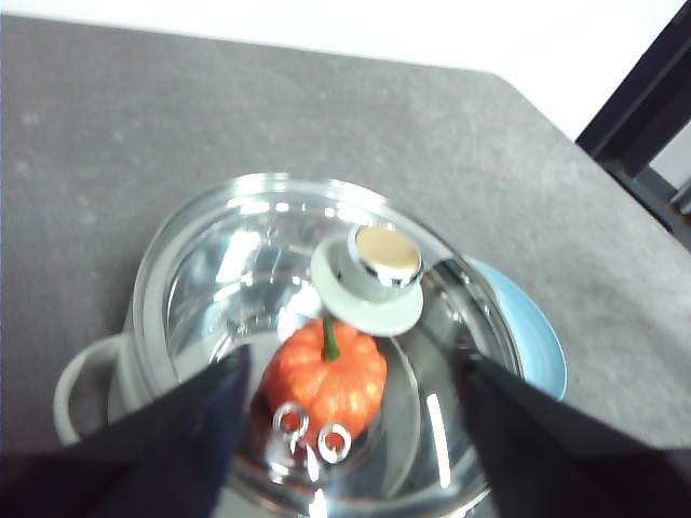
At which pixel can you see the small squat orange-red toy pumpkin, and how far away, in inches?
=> (326, 376), 12.1 in
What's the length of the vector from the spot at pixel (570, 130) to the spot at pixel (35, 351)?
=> ~59.7 in
